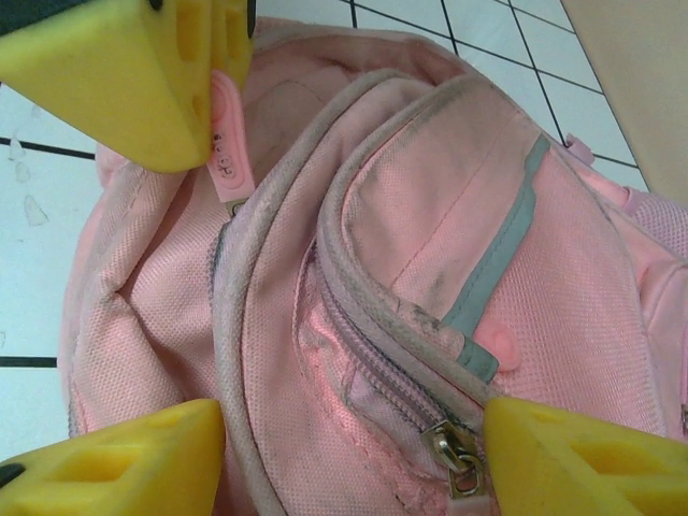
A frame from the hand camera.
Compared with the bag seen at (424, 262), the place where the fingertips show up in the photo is lower.
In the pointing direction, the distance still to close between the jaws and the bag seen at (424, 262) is 4 cm.
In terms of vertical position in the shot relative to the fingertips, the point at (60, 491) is further down.
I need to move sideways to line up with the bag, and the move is 2 cm right.
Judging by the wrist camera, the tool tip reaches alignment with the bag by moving up.
